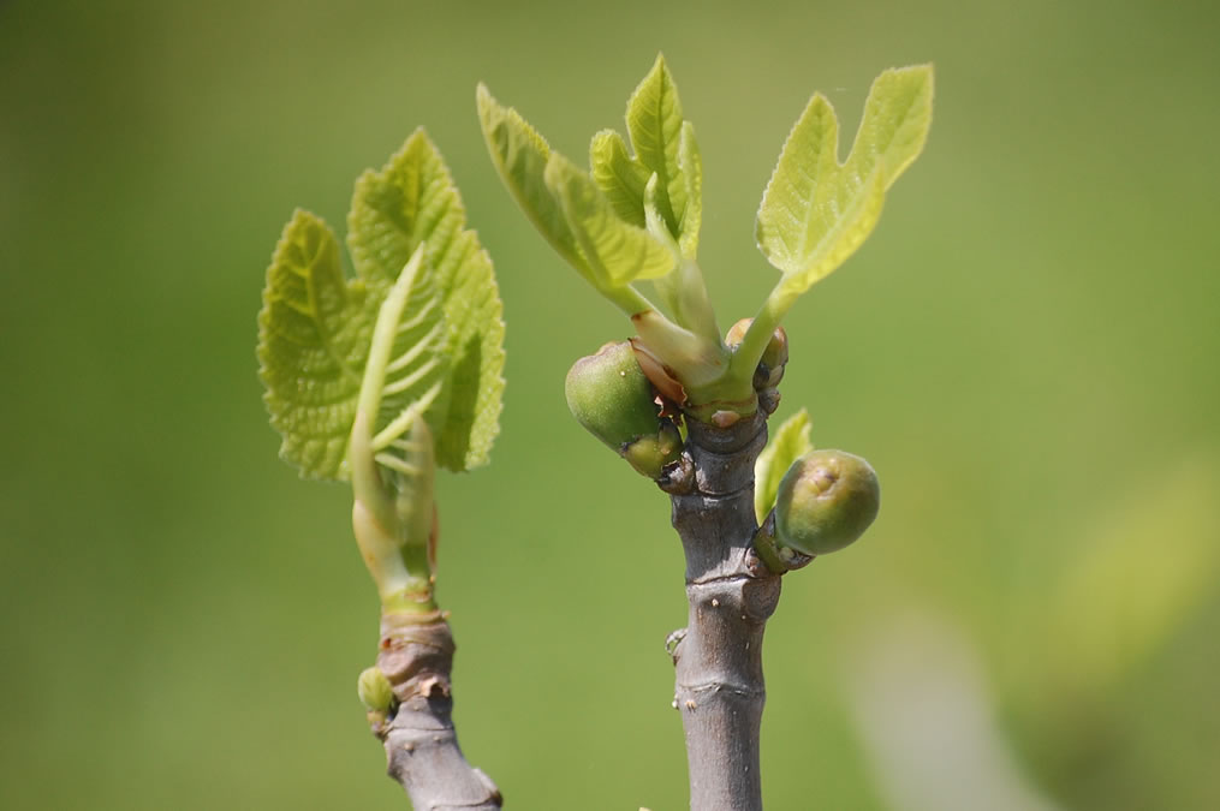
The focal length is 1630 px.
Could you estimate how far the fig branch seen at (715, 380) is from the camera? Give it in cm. It's 23.0 cm away.
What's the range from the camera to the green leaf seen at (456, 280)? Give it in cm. It's roughly 26.2 cm from the lens.
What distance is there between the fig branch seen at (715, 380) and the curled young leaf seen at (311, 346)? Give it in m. Approximately 0.069 m.
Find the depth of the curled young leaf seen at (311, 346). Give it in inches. The curled young leaf seen at (311, 346) sits about 10.2 in away.
